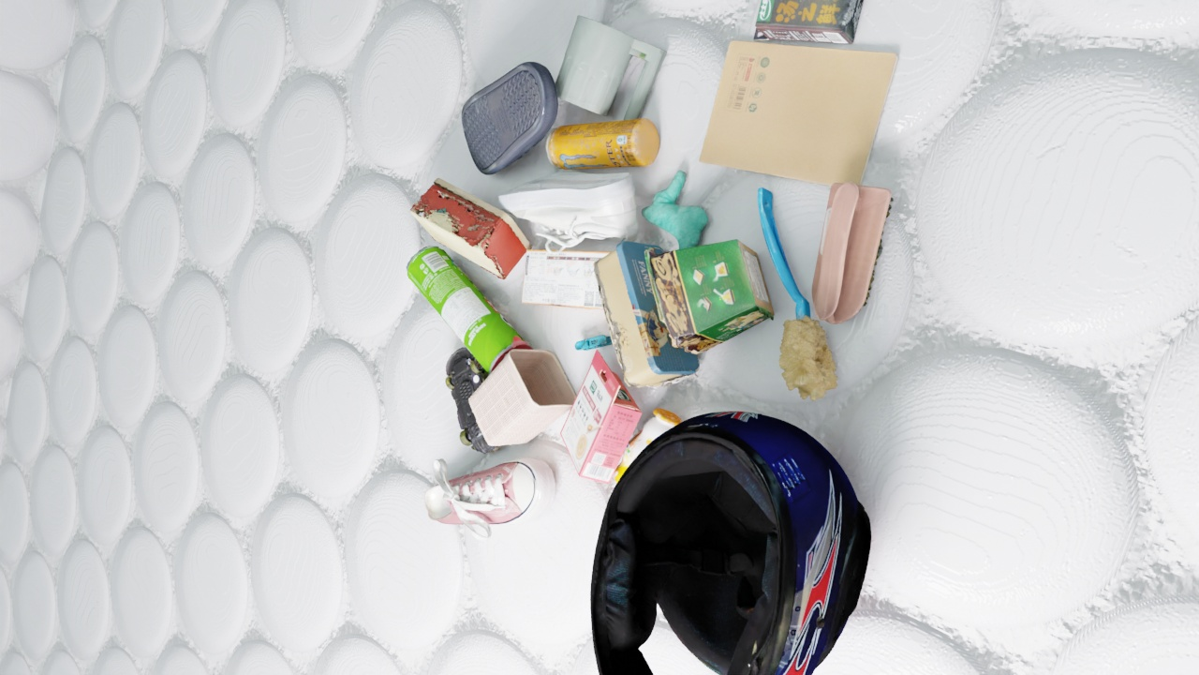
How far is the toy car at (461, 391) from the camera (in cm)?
122.8
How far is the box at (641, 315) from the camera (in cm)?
103.2
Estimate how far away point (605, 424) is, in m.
1.035
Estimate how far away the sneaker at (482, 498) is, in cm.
118.6
